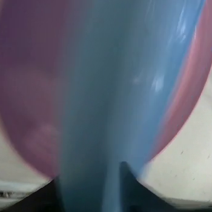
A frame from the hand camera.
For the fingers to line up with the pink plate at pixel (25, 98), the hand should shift 1.8 in to the left.
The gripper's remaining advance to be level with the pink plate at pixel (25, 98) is 1.4 in.
